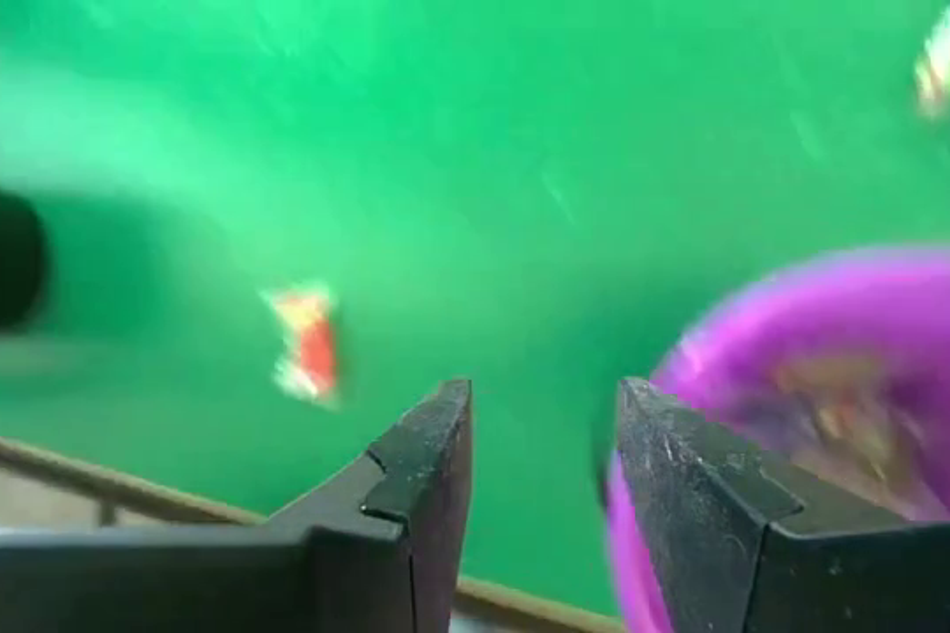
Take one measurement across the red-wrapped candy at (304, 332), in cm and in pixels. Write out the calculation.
True size ≈ 7.4 cm
Opposite edges: (299, 285), (312, 402)
Size in the image = √((312 − 299)² + (402 − 285)²) = 118 px
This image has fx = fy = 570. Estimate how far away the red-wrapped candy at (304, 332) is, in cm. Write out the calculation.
Distance from the camera = focal length × true size ÷ size in the image = 570 × 7.4 ÷ 118 = 35.7 cm
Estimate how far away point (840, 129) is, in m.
0.27
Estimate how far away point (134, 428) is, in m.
0.40
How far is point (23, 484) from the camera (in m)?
0.43
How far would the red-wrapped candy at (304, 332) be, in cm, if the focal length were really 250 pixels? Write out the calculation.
Distance from the camera = focal length × true size ÷ size in the image = 250 × 7.4 ÷ 118 = 15.7 cm
